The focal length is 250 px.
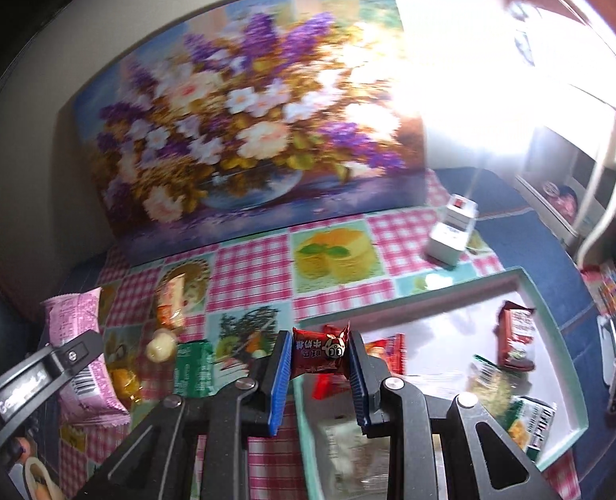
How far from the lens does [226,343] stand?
0.265 meters

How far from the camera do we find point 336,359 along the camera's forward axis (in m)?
0.104

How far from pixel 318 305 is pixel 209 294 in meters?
0.158

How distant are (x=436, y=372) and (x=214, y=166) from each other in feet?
1.283

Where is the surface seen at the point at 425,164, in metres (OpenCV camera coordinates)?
(0.182, -0.139, 0.338)

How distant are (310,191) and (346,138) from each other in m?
0.096

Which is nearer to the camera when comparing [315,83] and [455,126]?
[315,83]

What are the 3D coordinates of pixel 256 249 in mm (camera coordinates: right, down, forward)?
(-79, -2, 370)

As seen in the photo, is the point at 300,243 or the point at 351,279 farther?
the point at 300,243

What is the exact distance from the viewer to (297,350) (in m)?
0.110

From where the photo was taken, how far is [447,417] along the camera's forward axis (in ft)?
0.183

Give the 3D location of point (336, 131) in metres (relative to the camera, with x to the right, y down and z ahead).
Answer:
(0.039, -0.170, 0.317)

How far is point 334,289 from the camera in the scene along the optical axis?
11.45 inches

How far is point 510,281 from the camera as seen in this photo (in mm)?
229

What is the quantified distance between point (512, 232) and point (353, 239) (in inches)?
10.70

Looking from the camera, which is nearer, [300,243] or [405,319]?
[405,319]

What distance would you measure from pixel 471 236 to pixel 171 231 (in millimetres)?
492

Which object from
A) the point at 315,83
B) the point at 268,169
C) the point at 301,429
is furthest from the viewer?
the point at 268,169

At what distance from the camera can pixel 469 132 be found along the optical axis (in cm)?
39.4

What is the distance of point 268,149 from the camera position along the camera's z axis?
0.328 m

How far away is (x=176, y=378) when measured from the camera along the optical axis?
0.701 feet

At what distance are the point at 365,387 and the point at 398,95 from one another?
36.5 cm

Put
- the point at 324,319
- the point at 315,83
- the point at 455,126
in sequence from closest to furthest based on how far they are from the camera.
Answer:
the point at 324,319
the point at 315,83
the point at 455,126
